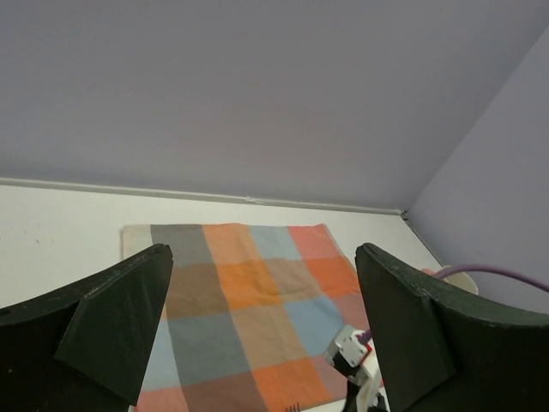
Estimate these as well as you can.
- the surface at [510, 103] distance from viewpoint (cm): 83
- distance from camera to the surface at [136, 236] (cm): 61
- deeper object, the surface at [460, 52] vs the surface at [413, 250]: surface at [413, 250]
